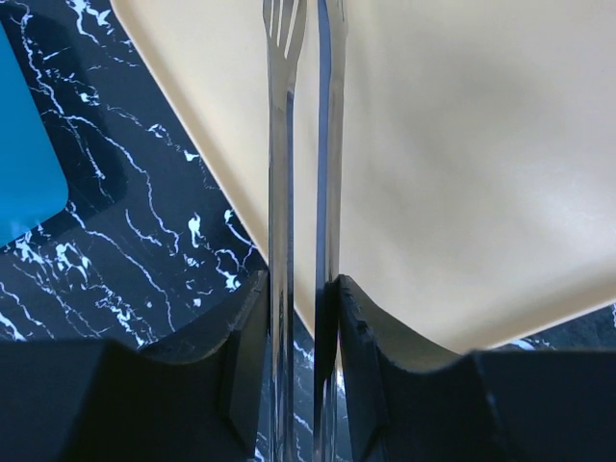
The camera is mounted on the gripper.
Depth comparison of pixel (212, 48) and pixel (170, 446): the farther is pixel (212, 48).
In the real scene, pixel (103, 186) and pixel (212, 48) are separated by 14.0 centimeters, point to point.
The depth of pixel (103, 186) exceeds that of pixel (449, 144) by 10.6 centimeters.
Looking at pixel (141, 45) and pixel (215, 350), the one further back is pixel (141, 45).
The distance between the lens and pixel (450, 237) is 18.7 centimeters.
